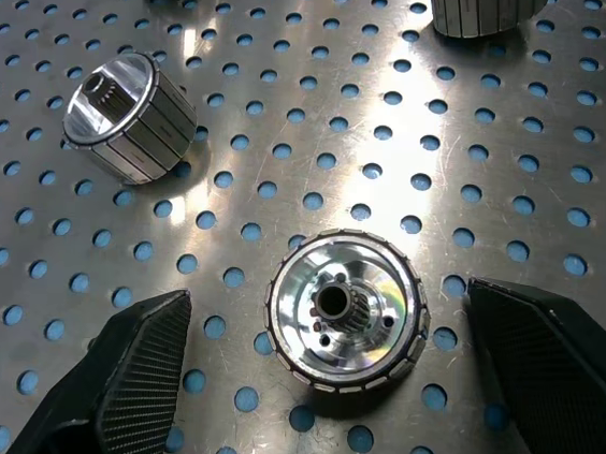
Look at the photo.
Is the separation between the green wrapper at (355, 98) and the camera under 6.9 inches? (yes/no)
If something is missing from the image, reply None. None
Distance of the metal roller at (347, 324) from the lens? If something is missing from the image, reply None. 3.6 inches.
